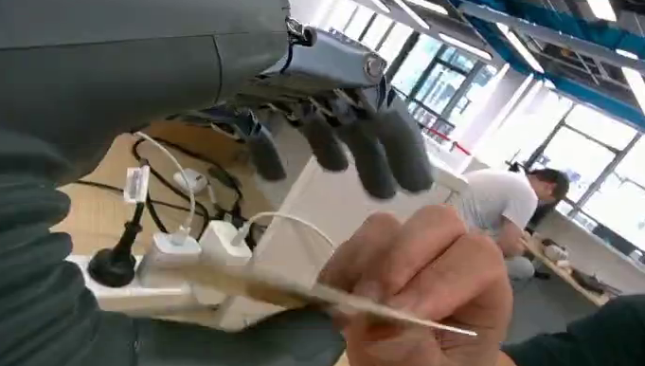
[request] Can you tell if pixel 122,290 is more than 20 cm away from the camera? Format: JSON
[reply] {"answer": true}
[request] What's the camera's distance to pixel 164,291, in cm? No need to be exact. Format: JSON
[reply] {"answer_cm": 37}
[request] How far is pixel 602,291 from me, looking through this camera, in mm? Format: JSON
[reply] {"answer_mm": 1926}
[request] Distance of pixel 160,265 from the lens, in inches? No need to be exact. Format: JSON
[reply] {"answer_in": 14}
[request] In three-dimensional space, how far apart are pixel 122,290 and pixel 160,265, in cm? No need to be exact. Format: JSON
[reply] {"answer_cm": 3}
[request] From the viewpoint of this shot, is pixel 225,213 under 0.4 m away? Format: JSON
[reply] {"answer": false}
